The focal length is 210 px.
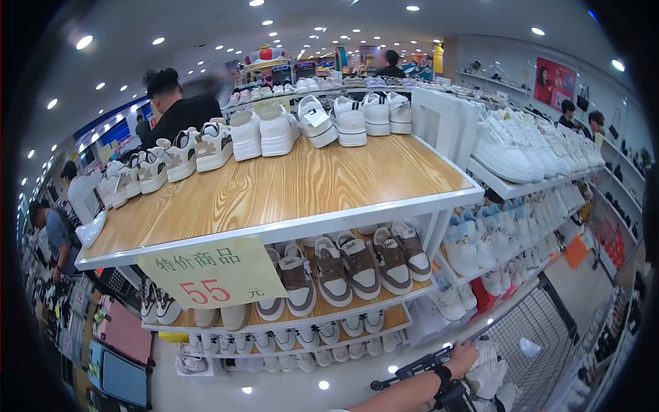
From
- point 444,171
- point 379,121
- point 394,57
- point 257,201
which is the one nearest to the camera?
point 257,201

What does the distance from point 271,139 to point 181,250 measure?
315mm

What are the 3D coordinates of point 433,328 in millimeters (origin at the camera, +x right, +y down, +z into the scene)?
(454, 542, 834)

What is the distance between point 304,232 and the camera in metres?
0.317

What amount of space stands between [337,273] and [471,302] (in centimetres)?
69.8

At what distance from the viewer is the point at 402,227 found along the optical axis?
0.709m

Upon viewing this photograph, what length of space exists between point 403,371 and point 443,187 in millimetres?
377

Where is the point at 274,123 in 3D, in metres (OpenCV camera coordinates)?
(-0.150, -0.215, 0.443)

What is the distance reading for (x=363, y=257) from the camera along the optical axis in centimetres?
63.6

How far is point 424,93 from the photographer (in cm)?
47.1

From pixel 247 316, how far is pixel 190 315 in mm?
239

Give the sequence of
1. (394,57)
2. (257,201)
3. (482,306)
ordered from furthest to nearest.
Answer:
1. (394,57)
2. (482,306)
3. (257,201)

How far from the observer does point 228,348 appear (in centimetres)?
73.5

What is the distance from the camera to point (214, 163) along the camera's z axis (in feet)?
1.507

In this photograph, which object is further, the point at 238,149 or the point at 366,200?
the point at 238,149

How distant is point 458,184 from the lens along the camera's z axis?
1.240ft

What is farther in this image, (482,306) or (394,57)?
(394,57)

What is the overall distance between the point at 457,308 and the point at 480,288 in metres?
0.280

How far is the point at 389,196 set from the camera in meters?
0.355

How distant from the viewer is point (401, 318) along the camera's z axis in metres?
0.896

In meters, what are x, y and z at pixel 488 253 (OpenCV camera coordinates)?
(0.548, 0.140, 0.621)

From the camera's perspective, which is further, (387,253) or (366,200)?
(387,253)

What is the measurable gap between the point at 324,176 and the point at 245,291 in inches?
11.66
